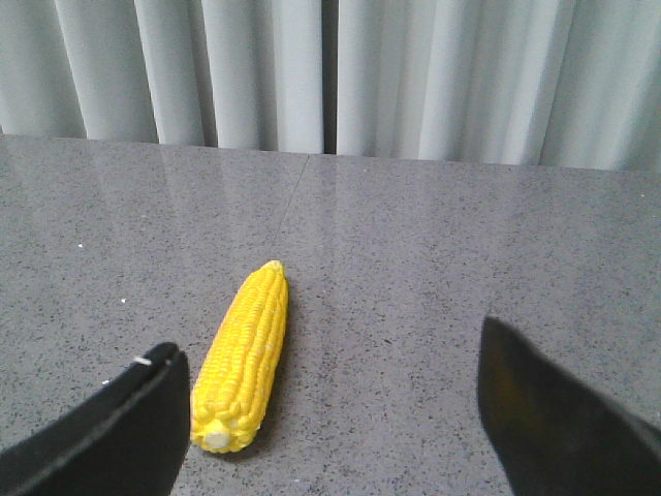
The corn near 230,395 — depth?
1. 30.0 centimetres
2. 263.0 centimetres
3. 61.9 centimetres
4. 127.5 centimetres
1
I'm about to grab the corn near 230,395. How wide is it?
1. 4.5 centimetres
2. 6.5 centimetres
1
